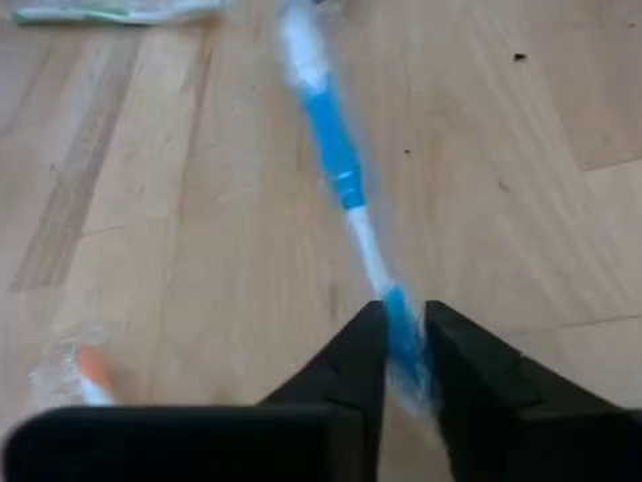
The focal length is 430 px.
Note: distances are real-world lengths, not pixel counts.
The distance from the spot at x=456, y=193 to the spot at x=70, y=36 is twenty-eight centimetres.
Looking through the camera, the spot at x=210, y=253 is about fifteen centimetres away.
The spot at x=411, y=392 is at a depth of eleven centimetres.
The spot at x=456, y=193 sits thirteen centimetres from the camera.
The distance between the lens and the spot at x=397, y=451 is ten centimetres.
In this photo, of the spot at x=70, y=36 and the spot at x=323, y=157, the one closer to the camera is the spot at x=323, y=157.
